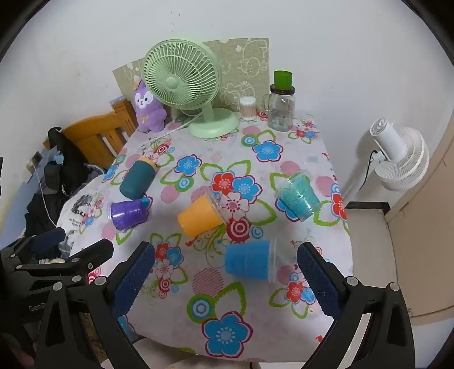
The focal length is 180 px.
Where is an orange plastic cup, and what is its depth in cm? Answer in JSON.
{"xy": [202, 215], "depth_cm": 31.1}
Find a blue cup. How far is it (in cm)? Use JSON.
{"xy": [252, 259], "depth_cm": 24.6}
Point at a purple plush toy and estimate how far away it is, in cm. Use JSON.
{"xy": [150, 111], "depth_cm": 54.4}
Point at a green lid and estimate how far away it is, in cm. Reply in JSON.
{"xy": [283, 77], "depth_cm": 37.4}
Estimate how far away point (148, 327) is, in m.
0.240
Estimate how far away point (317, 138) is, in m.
0.478
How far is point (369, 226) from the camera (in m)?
0.974
